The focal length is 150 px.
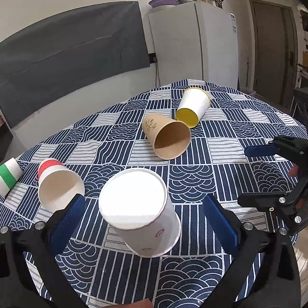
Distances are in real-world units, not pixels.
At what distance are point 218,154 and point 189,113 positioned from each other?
10.6 cm

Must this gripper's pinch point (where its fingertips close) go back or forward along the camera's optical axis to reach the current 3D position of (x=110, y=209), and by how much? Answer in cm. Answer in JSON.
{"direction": "back", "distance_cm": 3.5}

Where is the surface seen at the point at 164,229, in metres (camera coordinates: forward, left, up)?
(0.106, -0.009, -0.061)

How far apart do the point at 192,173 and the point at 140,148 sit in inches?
4.45

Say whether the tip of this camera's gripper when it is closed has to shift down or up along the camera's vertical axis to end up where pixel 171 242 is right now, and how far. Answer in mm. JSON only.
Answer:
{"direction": "down", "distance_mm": 60}

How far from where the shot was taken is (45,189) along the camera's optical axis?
154 mm

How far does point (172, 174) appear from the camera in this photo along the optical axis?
228 millimetres

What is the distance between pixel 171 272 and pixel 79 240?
12.6 cm

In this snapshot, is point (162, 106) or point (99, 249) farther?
point (162, 106)

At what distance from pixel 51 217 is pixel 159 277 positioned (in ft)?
0.425

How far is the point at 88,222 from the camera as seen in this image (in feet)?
0.572

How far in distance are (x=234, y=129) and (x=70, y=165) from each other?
1.223ft

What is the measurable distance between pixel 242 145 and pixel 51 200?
35.4cm

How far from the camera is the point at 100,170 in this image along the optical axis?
9.80 inches

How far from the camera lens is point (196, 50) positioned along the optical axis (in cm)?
68.7

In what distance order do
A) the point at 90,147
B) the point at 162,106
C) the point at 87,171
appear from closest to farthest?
the point at 87,171 → the point at 90,147 → the point at 162,106

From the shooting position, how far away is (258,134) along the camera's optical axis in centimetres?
27.5

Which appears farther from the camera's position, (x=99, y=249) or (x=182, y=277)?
(x=99, y=249)

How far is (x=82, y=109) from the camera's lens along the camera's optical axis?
2.924 feet

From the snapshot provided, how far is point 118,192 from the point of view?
10.6 cm

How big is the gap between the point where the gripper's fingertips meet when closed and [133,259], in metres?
0.089

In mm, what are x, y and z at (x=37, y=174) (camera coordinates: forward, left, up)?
(256, 268, -48)

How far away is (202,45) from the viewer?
0.635 metres

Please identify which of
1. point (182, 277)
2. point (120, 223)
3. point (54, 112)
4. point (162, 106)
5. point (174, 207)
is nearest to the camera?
point (120, 223)

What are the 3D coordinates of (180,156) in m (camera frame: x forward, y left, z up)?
(0.254, -0.046, -0.006)

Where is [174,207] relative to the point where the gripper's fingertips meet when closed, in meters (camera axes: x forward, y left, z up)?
(0.056, -0.038, -0.035)
